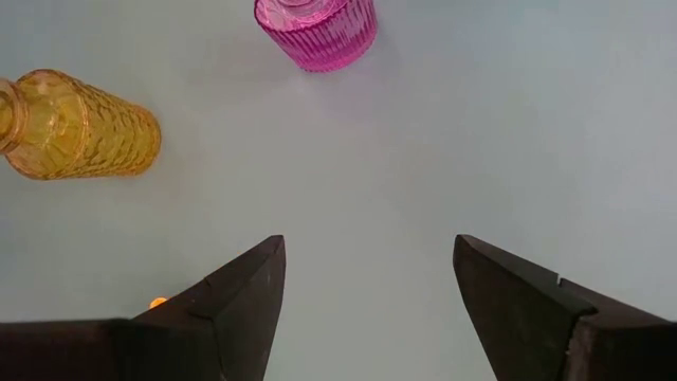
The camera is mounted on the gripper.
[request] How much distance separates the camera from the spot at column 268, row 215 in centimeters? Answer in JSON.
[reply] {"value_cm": 26.8}
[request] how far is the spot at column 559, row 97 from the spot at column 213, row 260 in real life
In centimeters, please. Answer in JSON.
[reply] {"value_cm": 28.2}
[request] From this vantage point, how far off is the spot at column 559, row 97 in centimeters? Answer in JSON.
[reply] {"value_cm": 22.8}
